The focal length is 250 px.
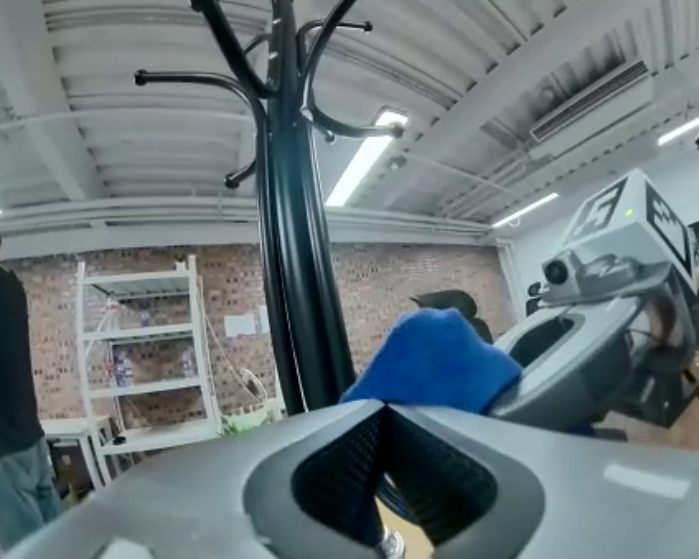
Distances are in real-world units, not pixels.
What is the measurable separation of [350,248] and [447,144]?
72.59 inches

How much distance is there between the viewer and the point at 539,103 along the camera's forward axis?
1859mm

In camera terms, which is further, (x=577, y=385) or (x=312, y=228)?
(x=312, y=228)

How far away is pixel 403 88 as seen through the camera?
1763 mm

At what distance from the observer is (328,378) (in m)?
0.160

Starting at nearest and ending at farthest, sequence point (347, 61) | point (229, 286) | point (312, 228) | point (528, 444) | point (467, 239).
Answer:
point (528, 444), point (312, 228), point (347, 61), point (229, 286), point (467, 239)

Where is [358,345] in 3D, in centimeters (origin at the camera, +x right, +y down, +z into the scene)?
(10.9, 85.5, 314.4)

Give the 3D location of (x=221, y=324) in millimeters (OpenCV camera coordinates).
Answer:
(-1353, 466, 2501)

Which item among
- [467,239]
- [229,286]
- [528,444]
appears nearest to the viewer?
[528,444]

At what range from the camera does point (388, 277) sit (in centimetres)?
363.6

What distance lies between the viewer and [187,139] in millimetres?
1884

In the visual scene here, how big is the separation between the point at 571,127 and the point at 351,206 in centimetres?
287.4

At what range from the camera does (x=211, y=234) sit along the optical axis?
8.660 feet

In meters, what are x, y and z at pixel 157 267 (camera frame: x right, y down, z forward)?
(-2.025, -0.116, 2.325)

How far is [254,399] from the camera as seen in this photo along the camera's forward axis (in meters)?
2.452

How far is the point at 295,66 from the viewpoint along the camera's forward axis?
0.210 metres

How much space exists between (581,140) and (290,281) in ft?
12.663

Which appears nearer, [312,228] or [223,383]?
[312,228]

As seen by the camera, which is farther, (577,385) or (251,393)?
(251,393)

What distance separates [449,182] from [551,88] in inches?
71.23

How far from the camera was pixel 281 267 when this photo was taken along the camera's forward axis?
177 millimetres

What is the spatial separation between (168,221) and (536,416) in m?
3.218

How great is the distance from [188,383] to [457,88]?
3.372 meters
